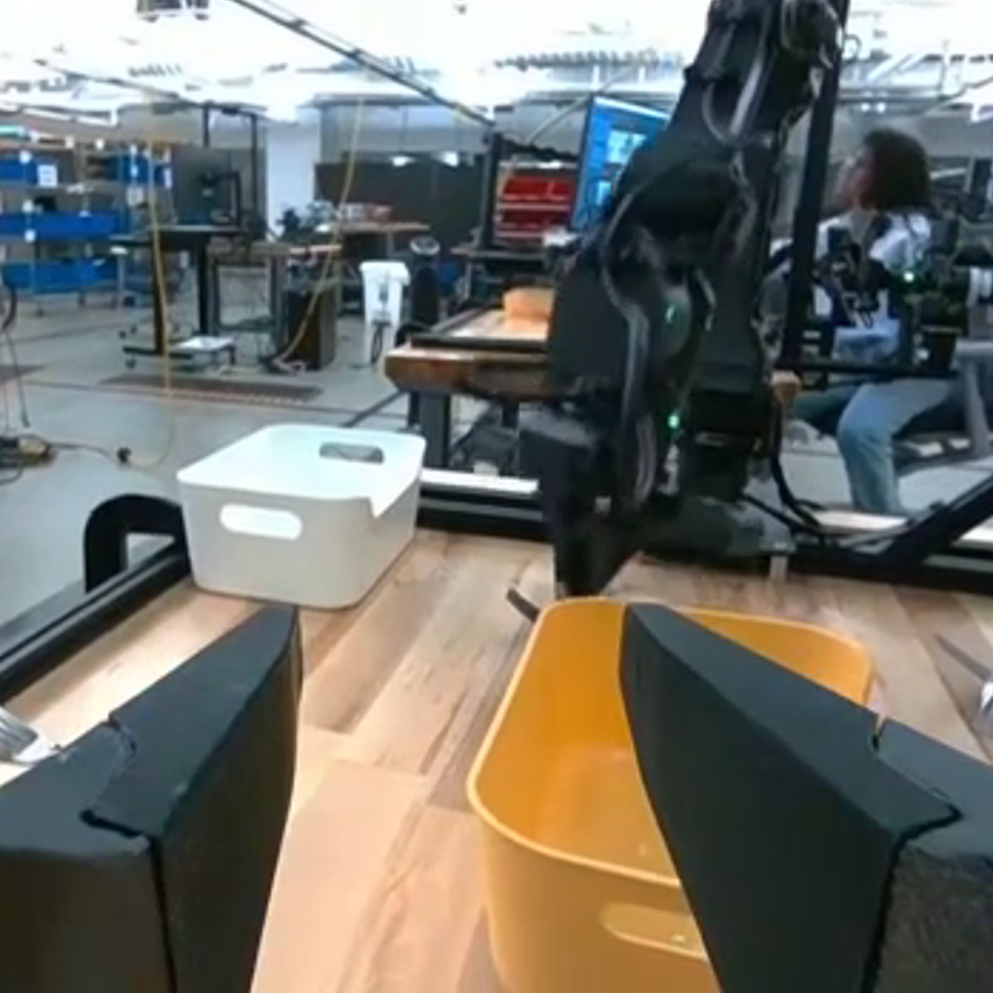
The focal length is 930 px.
Input: Robot, how far are your fingertips from the orange bin at x=594, y=931?
Output: approx 0.203 meters
